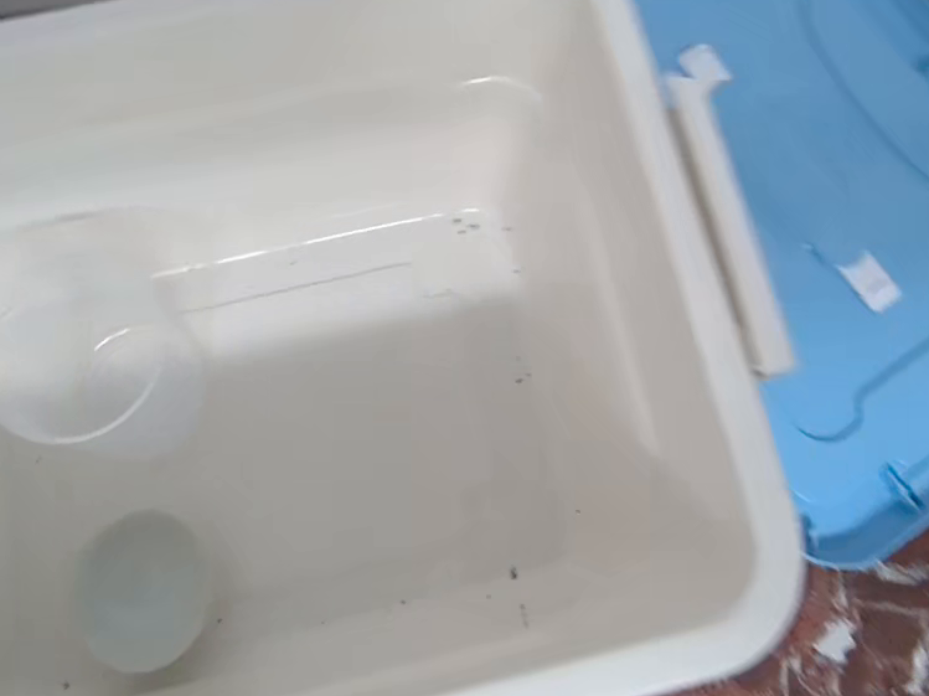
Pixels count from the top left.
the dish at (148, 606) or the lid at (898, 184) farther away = the lid
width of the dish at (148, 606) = 6.0 cm
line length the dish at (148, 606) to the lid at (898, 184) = 42.9 cm
